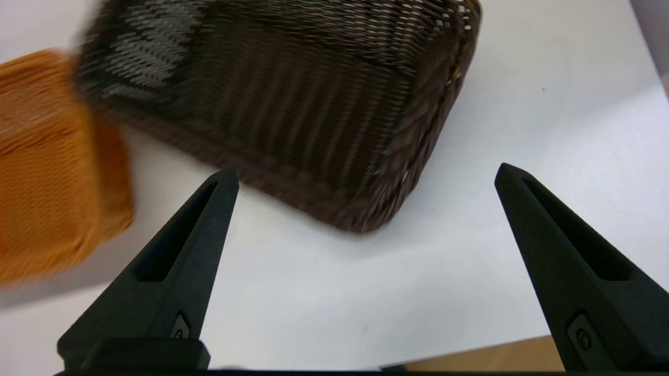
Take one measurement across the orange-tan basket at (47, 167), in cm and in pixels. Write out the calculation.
True size ≈ 19.5 cm
Edges: (67, 53), (67, 267)
Size in the image = 267 − 53 = 214 px
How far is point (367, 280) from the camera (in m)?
0.33
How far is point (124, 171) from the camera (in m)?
0.36
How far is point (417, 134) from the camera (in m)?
0.24
